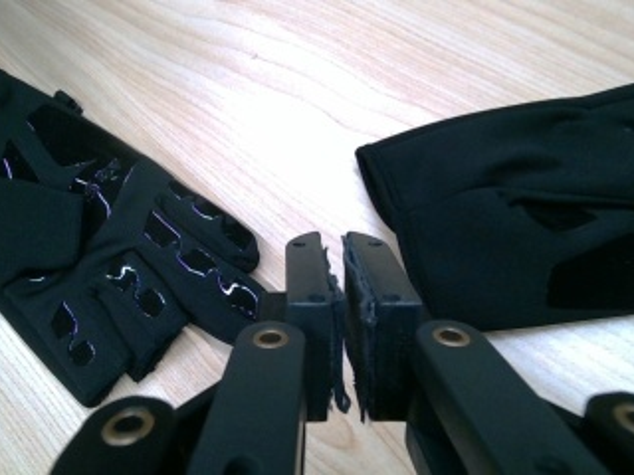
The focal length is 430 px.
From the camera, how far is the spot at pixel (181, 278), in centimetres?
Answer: I'd estimate 17.4 centimetres.
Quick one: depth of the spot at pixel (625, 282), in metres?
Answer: I'd say 0.173 metres.
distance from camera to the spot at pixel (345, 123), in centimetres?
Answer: I'd estimate 21.9 centimetres.
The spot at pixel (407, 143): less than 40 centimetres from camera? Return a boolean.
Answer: True
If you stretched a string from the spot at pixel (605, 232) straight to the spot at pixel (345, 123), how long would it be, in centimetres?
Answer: Around 12.3 centimetres.
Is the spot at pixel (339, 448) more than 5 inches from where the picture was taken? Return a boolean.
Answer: True
